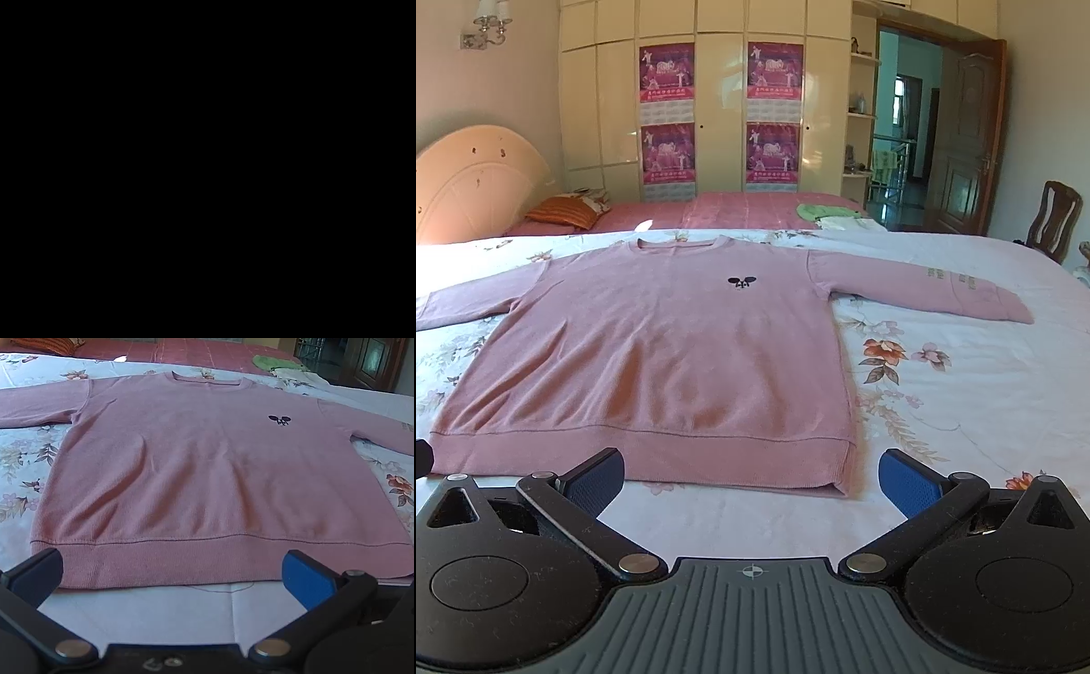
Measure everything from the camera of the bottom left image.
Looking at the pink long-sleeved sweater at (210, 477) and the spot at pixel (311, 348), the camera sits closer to the pink long-sleeved sweater at (210, 477).
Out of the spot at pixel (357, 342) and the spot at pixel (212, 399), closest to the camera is the spot at pixel (212, 399).
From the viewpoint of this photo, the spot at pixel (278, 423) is 587 mm away.
